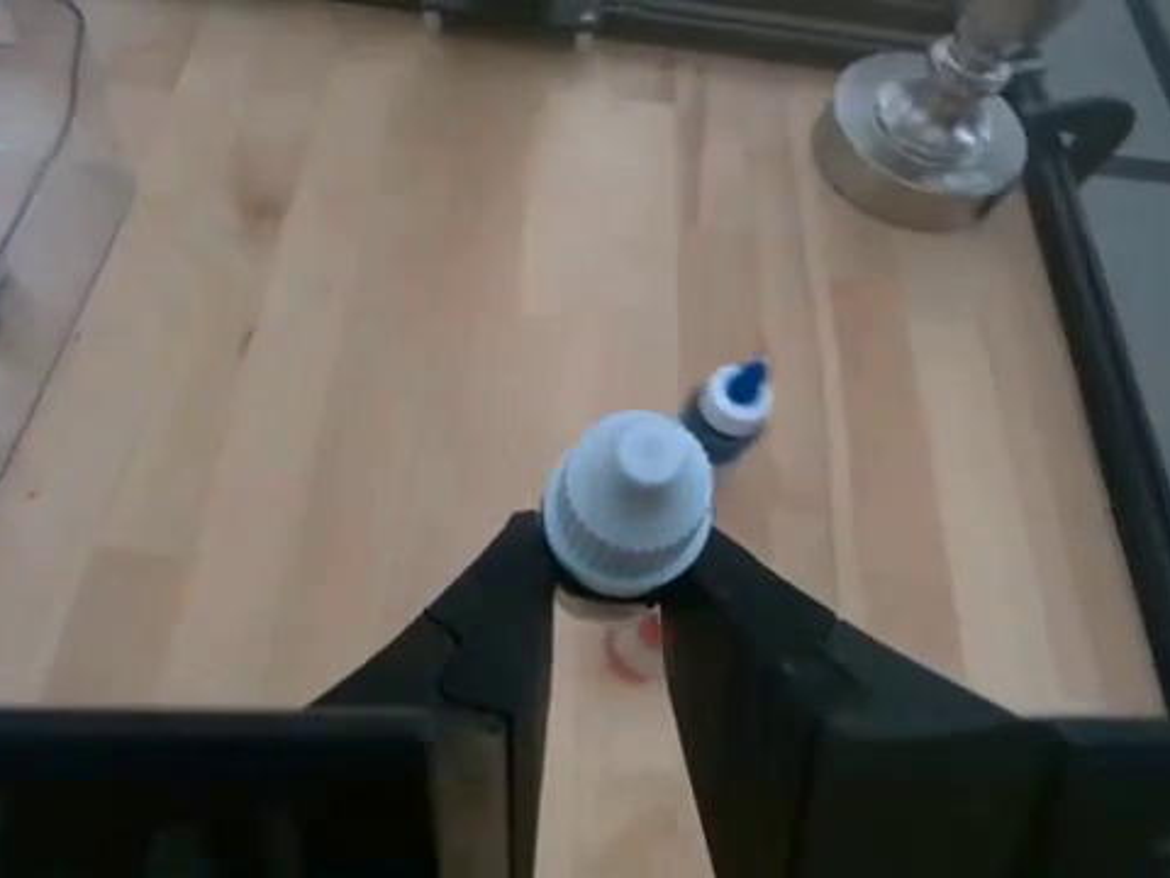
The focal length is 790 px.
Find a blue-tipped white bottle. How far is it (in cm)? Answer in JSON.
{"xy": [725, 415], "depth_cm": 32.9}
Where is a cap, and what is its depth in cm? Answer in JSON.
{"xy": [627, 496], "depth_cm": 7.4}
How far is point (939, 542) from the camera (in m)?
0.410
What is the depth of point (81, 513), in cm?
37.8
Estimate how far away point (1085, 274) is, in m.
0.482
